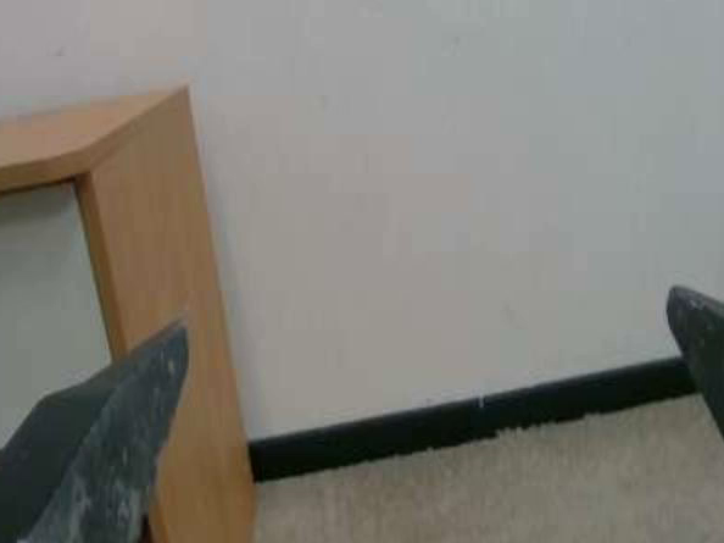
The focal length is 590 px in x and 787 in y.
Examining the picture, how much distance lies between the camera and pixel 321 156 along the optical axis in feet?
2.58

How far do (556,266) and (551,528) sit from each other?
27.0 cm

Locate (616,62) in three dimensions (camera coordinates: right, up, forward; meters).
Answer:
(0.337, 0.207, 0.777)

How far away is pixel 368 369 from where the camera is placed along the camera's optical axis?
87.3cm

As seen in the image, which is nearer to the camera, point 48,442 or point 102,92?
point 48,442

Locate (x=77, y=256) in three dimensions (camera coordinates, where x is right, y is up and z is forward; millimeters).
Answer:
(-205, 8, 441)

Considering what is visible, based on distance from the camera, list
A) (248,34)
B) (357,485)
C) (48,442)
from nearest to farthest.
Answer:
(48,442) < (248,34) < (357,485)

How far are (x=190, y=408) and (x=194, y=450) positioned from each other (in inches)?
1.25

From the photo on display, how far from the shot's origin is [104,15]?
2.389 feet

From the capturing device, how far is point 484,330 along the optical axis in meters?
0.87

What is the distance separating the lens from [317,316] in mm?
845

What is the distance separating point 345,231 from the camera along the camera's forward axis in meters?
0.82

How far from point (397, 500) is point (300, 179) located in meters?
0.36

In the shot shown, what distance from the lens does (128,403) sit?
106mm

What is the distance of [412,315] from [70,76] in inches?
19.61

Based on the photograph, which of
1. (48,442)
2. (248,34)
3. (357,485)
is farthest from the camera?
(357,485)

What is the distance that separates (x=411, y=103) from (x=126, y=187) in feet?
1.31

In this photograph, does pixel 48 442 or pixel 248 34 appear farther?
pixel 248 34

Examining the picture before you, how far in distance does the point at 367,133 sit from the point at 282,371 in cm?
28.2

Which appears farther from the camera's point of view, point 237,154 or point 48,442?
point 237,154

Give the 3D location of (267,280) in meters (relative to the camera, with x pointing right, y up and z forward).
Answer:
(-0.127, -0.008, 0.827)

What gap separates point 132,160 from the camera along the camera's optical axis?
51.0cm

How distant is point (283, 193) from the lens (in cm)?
79.6
